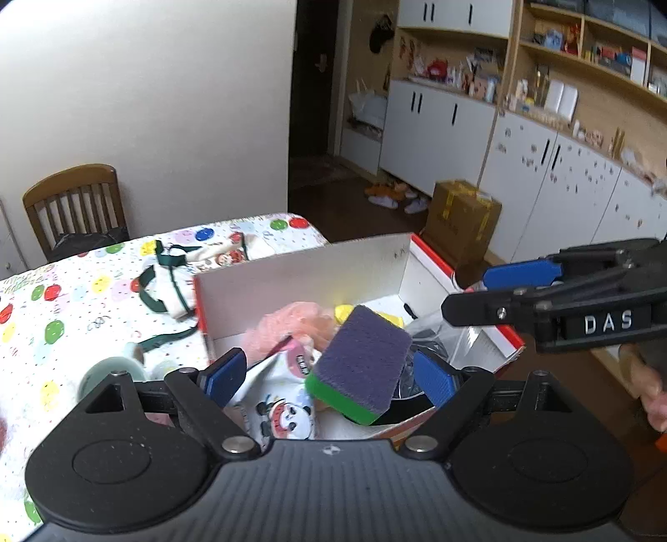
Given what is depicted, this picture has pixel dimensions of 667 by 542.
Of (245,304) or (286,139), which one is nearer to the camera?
(245,304)

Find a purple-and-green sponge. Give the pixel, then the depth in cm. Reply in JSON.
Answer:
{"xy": [361, 363], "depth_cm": 24.6}

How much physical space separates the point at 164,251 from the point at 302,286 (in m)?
0.277

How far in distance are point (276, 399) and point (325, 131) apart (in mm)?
3008

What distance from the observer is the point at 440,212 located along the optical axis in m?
1.710

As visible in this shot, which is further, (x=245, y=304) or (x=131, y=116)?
(x=131, y=116)

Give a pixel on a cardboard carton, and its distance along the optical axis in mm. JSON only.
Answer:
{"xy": [463, 217], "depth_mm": 1563}

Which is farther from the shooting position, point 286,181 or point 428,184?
point 428,184

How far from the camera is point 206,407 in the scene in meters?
0.072

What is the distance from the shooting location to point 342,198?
2296 mm

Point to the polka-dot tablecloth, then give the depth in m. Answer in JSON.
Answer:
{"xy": [63, 309], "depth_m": 0.352}

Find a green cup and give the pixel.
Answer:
[110, 367]

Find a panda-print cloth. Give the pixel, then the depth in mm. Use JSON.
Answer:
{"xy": [284, 413], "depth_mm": 241}

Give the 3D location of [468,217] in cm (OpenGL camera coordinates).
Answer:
(73.7, 32.4, -153.1)

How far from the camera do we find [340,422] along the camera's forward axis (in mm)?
286

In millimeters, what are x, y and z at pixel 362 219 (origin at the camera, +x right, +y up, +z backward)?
(212, 392, -2077)

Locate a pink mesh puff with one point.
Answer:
(292,325)

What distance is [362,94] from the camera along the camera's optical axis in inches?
96.33

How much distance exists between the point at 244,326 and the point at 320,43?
2852 mm

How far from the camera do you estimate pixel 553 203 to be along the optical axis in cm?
129.0

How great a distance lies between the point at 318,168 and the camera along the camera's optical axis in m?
2.714

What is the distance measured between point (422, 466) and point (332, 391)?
183 millimetres

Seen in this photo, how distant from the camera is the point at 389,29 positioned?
82.08 inches
